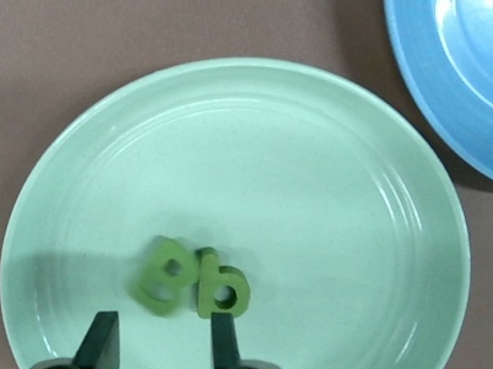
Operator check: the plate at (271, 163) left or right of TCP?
right
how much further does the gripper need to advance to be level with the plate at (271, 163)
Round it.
around 2 inches
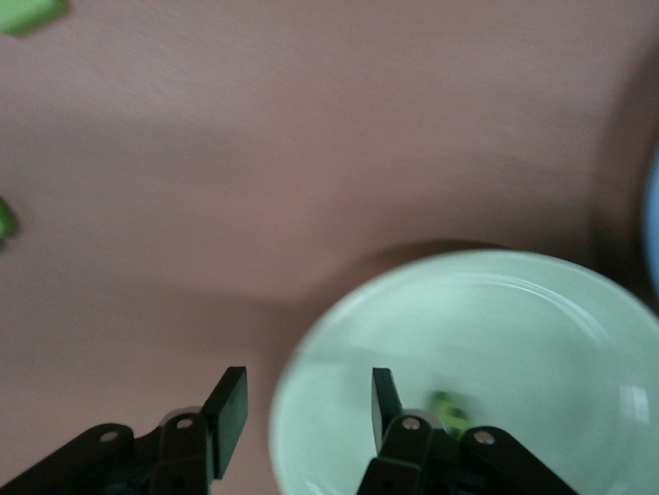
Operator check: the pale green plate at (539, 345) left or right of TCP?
right
